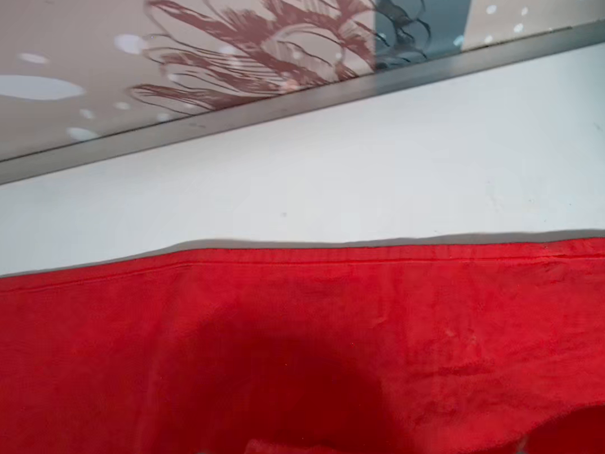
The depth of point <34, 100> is 13.9 inches.
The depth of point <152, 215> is 13.9 inches.
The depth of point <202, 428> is 11.8 inches.
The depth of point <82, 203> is 14.3 inches.
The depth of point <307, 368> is 11.7 inches.
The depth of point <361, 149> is 13.3 inches.
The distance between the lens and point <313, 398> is 11.4 inches.
